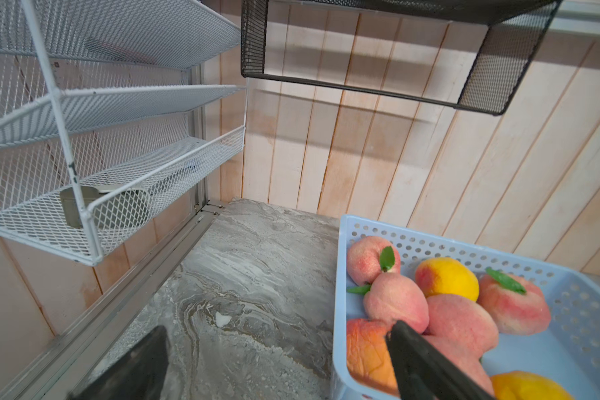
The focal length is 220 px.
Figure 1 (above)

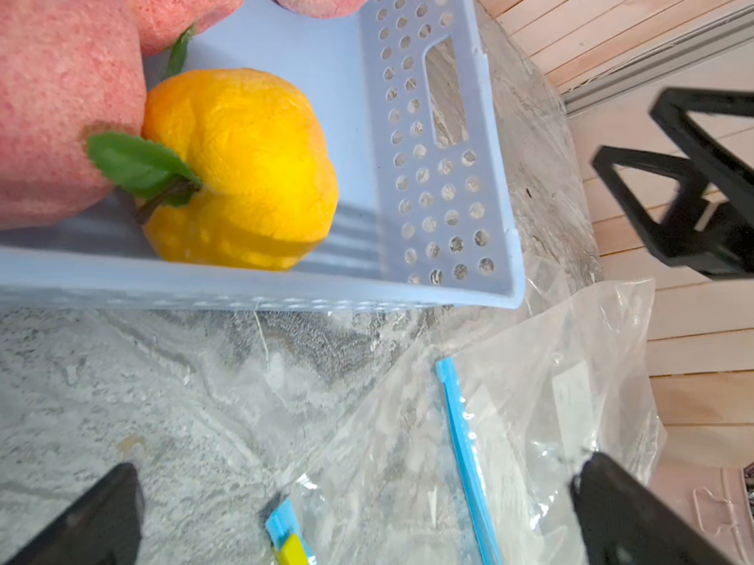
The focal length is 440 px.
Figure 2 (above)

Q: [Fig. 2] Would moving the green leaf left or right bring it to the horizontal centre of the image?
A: Right.
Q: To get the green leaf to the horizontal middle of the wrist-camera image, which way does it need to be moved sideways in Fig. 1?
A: Left.
